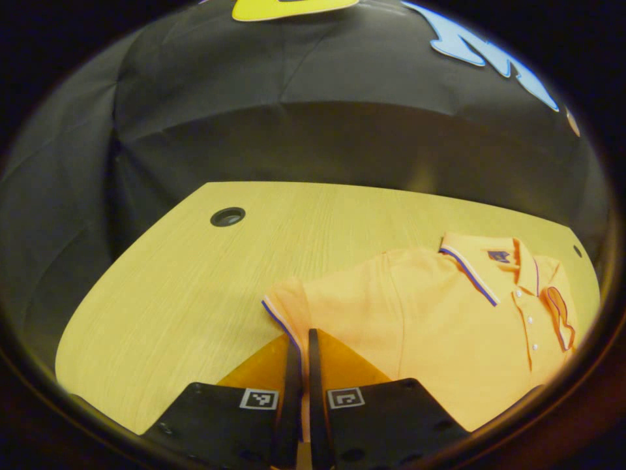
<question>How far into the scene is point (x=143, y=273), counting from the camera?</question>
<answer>18.3 centimeters</answer>
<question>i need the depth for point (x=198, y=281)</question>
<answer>18.2 centimeters</answer>
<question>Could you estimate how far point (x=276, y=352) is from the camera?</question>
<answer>10.1 centimeters</answer>
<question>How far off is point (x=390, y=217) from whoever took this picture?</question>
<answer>28.1 centimeters</answer>
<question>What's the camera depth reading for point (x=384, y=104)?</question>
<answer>29.6 centimeters</answer>
